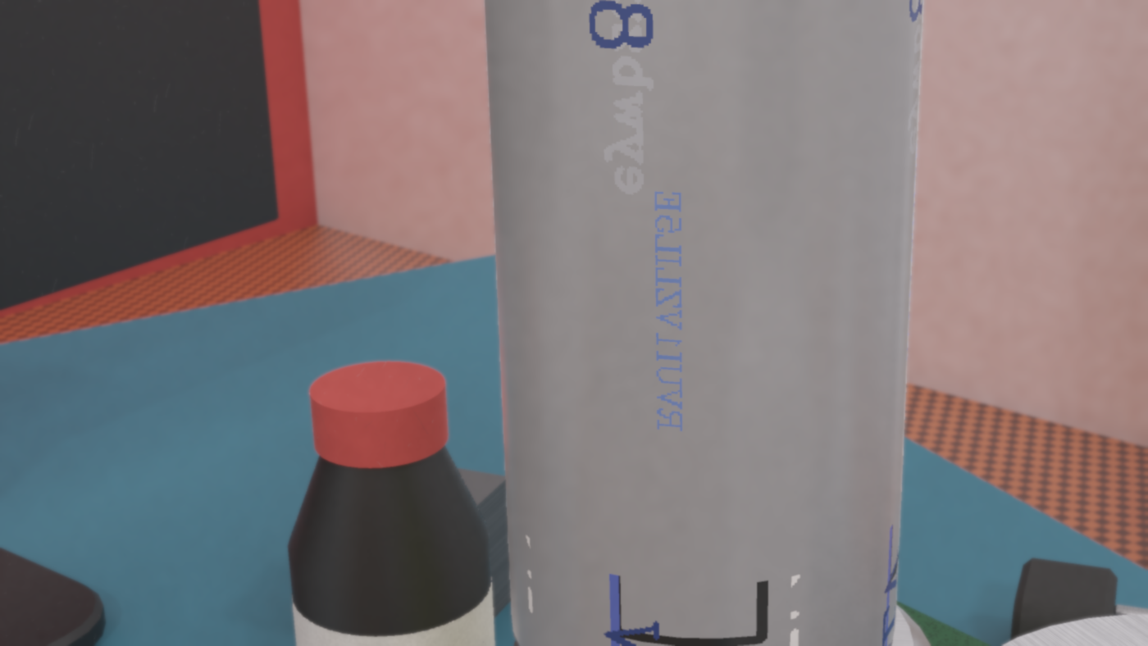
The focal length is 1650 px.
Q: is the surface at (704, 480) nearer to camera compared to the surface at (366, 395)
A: Yes
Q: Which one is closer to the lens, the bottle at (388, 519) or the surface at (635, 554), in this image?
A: The surface at (635, 554)
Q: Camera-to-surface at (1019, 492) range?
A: About 269.9 cm
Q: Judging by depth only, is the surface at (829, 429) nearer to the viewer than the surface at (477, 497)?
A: Yes
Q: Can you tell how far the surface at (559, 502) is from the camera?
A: About 25.4 cm
